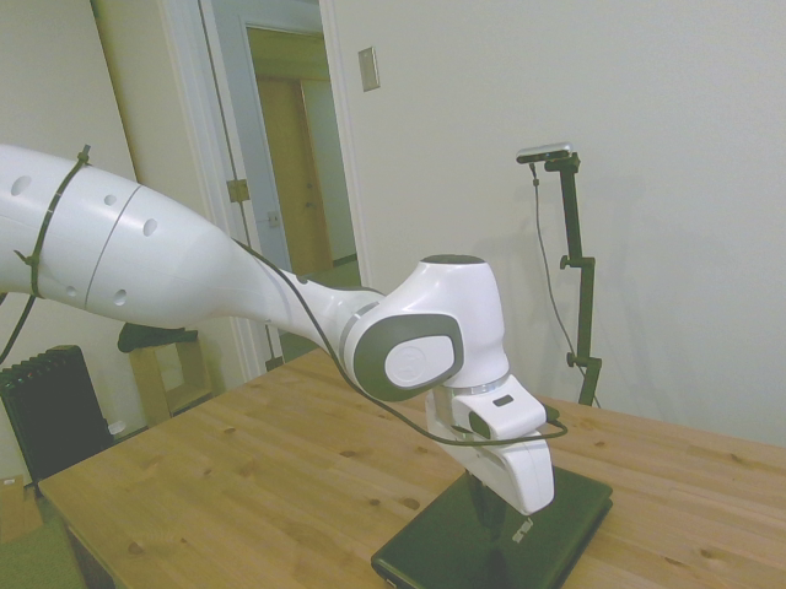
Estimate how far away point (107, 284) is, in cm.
34.6
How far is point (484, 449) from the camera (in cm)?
51.4
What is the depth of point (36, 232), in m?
0.324
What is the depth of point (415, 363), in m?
0.444
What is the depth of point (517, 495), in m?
0.470
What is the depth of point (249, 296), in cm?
48.8
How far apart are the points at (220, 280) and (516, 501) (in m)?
0.350
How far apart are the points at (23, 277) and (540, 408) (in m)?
0.443
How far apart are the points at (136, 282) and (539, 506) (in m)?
0.404
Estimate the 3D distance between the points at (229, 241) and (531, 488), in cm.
36.0
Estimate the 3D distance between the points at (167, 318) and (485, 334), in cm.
28.7
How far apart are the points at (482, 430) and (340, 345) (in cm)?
16.1
